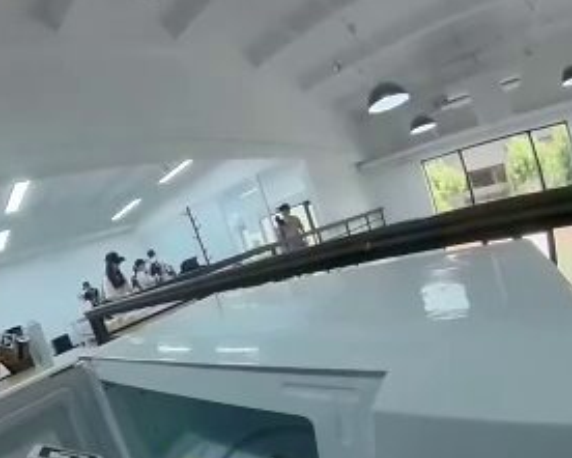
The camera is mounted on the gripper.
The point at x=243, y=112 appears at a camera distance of 4.30 metres.
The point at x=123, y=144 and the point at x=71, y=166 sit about 0.61 metres from each other.
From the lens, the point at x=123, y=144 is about 2.69 metres away.
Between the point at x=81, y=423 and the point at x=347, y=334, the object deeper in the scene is the point at x=81, y=423.
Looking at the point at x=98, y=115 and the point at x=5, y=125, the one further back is the point at x=98, y=115.
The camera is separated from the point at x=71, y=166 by 2.18 metres.
